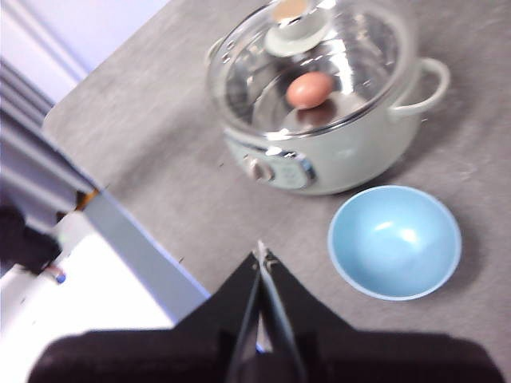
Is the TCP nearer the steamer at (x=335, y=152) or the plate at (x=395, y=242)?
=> steamer
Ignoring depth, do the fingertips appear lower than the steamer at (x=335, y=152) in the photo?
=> yes
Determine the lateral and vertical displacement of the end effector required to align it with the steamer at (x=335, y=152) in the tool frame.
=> right 7.6 cm, then down 2.4 cm
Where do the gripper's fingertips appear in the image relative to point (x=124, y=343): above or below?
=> above
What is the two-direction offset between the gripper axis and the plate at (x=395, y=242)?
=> right 14.6 cm, then down 12.2 cm
